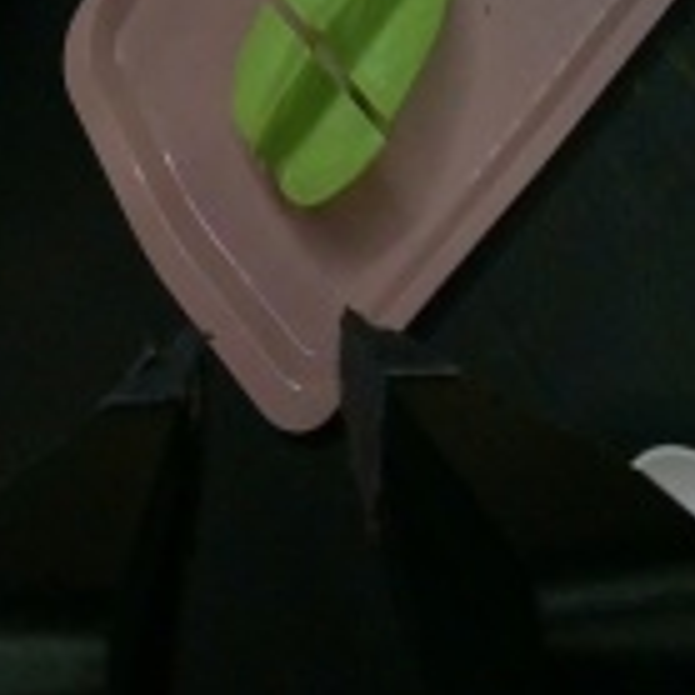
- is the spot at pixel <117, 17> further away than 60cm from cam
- No.
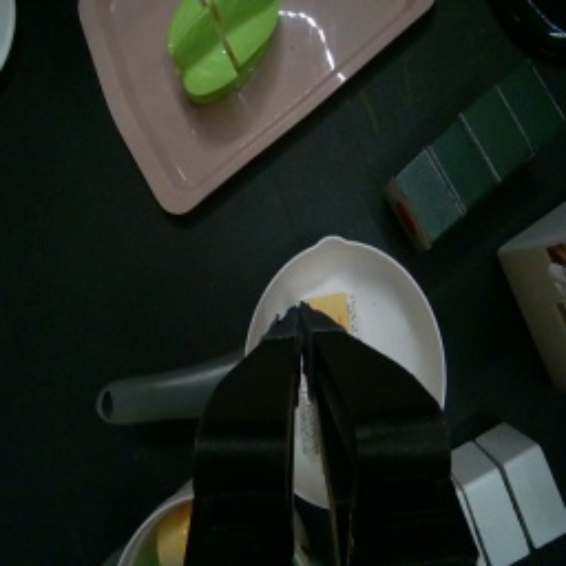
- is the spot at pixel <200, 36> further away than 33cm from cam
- No.
